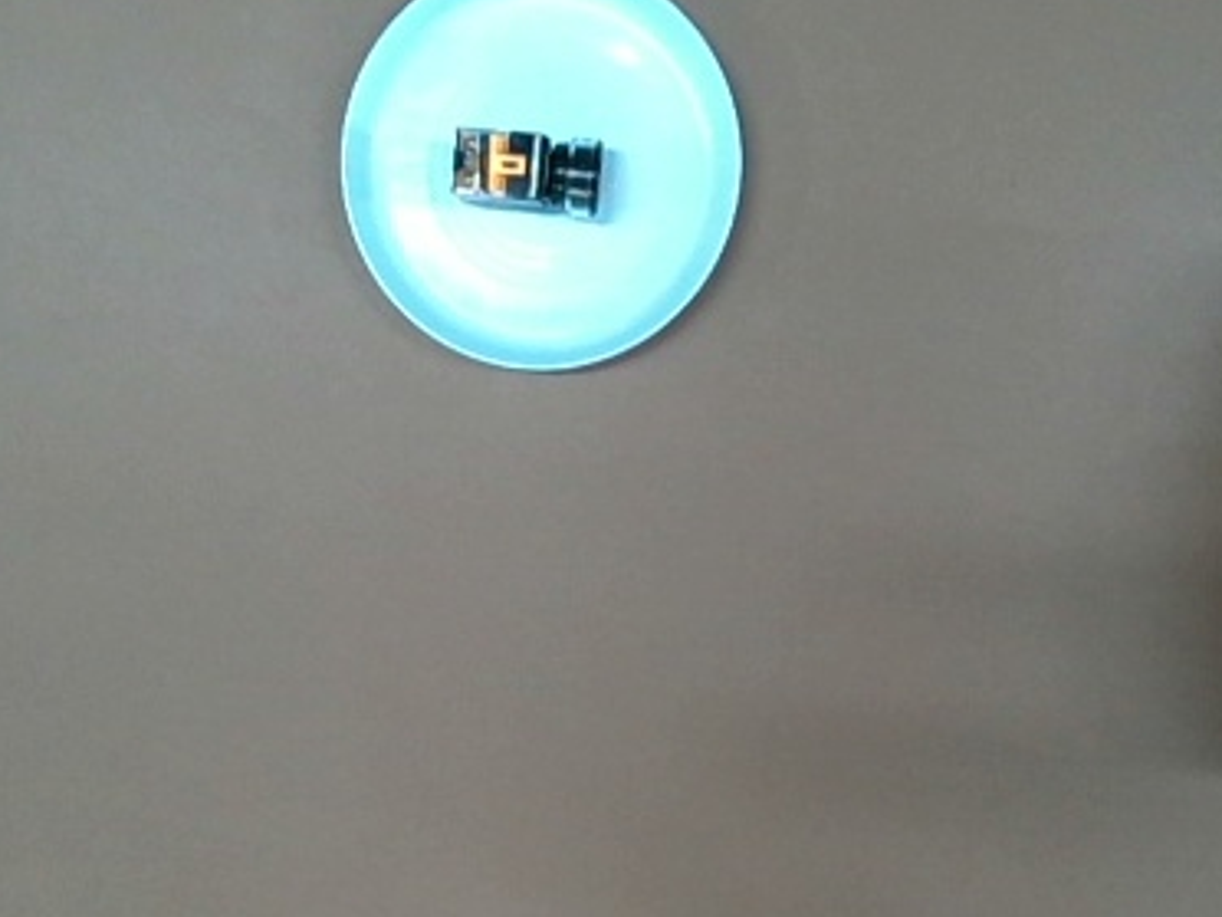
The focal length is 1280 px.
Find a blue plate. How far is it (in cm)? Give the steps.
Position in the image: (550, 297)
Edges: (396, 308), (687, 17)
Apparent span = sqrt((687 - 396)**2 + (308 - 17)**2) = 412 px
Actual span ~ 18.8 cm
Depth = focal length * actual span / apparent span = 1280 * 18.8 / 412 = 58.4 cm
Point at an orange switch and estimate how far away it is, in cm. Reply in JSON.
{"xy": [527, 172], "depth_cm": 57.3}
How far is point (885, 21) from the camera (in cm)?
58.5
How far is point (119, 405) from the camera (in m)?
0.630
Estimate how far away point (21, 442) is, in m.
0.634
